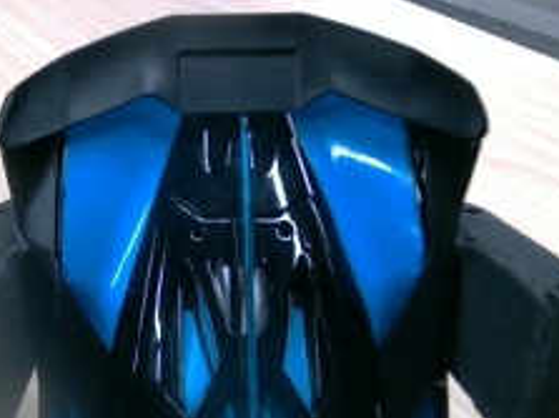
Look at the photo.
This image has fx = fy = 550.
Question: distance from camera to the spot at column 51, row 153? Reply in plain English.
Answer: 74mm from the camera.

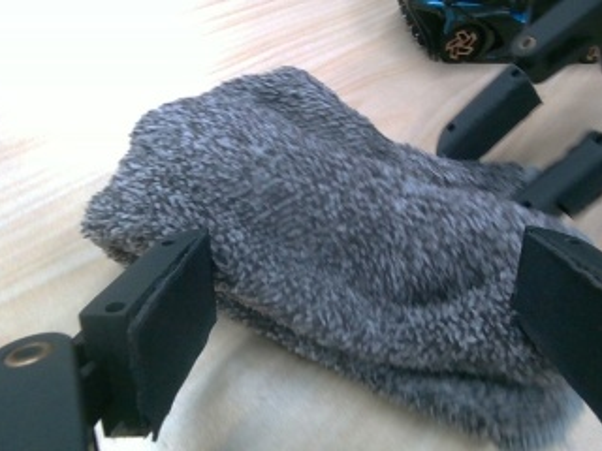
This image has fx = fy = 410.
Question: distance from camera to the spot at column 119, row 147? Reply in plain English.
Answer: 167mm from the camera.

